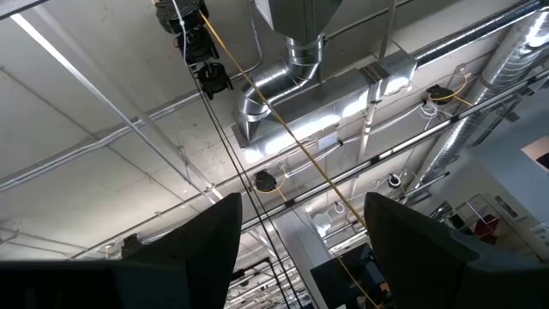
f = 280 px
### Camera-to-point at (479, 215) range?
(A) 5.43 m
(B) 8.62 m
(A) 5.43 m

### The point at (299, 221) or the point at (314, 70): which one is farther away from the camera?
(A) the point at (314, 70)
(B) the point at (299, 221)
(B) the point at (299, 221)

### How far back from the lens is the point at (251, 35)?
(A) 3.25 m
(B) 2.04 m
(B) 2.04 m

### Say the depth of the point at (205, 287).
(A) 0.01 m
(B) 0.07 m
(C) 0.04 m
(D) 0.02 m
(B) 0.07 m

### Where along the depth axis is the point at (32, 64), counting from the camera?
(A) 0.74 m
(B) 1.51 m
(C) 0.36 m
(D) 0.18 m
(B) 1.51 m

